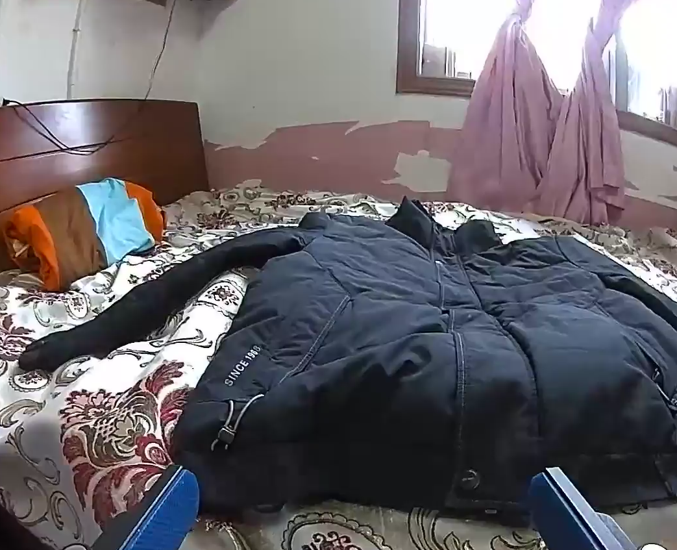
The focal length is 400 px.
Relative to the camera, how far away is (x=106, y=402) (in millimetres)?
298

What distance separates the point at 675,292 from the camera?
0.800 metres

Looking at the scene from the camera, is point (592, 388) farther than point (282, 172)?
No

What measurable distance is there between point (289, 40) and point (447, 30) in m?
0.648

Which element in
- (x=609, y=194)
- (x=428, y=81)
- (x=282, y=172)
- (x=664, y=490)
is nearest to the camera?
(x=664, y=490)

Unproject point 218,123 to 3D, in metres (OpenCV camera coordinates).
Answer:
(-0.553, -0.720, 1.714)

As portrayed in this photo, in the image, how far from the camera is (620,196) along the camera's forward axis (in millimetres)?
1235

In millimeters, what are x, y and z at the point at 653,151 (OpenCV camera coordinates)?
(1222, -577, 1185)

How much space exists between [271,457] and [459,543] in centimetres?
13.6

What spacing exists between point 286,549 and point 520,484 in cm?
16.0

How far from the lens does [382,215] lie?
1.222m

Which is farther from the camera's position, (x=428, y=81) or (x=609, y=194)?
(x=428, y=81)

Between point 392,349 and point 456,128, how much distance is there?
4.561 ft

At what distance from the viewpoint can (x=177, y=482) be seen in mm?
89

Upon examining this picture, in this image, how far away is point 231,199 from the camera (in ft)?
4.999

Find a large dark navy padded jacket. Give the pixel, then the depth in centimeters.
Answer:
(436, 345), 27.2 centimeters

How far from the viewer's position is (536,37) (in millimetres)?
1262

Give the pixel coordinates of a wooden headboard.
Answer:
(26, 164)

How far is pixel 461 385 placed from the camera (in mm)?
246
